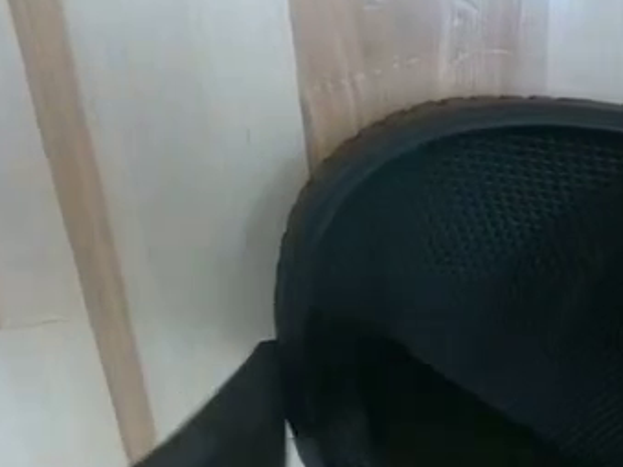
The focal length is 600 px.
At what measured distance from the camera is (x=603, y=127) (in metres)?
0.095

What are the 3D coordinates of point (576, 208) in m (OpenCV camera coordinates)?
(0.042, -0.004, 0.097)

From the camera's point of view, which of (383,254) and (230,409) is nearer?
(230,409)

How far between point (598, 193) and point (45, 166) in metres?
0.085

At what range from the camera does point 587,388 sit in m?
0.105

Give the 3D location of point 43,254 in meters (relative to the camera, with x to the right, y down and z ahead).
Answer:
(-0.042, 0.003, 0.090)

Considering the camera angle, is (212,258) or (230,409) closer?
(230,409)

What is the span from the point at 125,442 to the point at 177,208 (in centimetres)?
4.4

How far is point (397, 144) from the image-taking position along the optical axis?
3.60 inches

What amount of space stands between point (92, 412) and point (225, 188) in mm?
46

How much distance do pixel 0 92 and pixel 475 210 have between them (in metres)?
0.073

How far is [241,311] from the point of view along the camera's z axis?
0.099m

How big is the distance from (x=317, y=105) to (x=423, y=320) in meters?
0.039

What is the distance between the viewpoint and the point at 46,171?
0.086 meters

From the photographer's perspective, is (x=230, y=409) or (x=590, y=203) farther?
(x=590, y=203)

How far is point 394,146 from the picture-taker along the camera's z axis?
9.1 cm

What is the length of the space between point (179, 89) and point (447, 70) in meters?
0.040

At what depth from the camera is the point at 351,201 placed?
9.3 centimetres

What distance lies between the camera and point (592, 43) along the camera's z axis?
0.095m

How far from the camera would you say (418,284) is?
9.8cm

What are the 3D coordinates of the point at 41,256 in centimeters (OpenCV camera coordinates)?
(-4.2, 0.4, 9.0)
